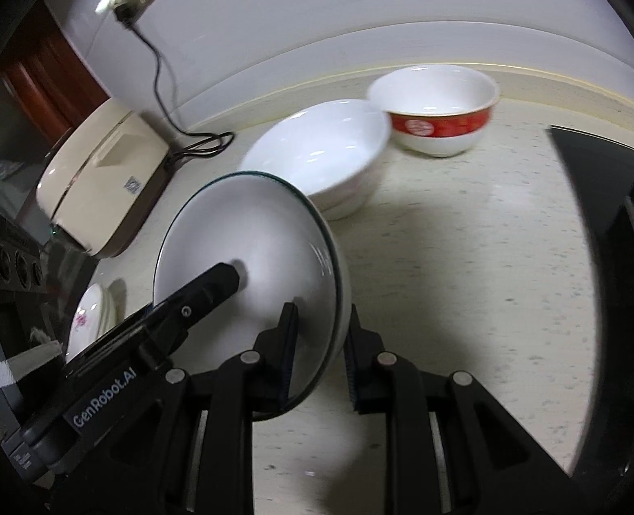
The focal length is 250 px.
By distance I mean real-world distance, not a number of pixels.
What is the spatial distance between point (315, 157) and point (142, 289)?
0.900 feet

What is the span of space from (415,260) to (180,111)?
19.62 inches

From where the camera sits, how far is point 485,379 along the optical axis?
102mm

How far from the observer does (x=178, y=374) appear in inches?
2.62

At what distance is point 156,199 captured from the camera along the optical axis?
388 mm

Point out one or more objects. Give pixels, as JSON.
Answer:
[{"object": "red-banded bowl", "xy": [438, 111]}]

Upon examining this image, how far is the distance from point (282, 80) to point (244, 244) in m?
0.28

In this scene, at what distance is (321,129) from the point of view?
0.19 metres

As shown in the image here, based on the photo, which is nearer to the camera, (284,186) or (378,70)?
(284,186)

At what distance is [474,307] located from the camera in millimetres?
125

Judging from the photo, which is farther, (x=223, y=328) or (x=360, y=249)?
(x=360, y=249)

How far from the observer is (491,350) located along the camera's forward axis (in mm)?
109

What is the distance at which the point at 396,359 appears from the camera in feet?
0.25

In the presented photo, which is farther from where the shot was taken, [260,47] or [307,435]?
[260,47]

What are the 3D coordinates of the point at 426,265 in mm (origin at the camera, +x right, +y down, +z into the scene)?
(70, 6, 151)

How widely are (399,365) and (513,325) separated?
0.09 m

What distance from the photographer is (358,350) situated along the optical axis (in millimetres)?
83

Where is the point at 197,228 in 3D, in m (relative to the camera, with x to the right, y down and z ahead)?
(-0.073, -0.017, 0.141)
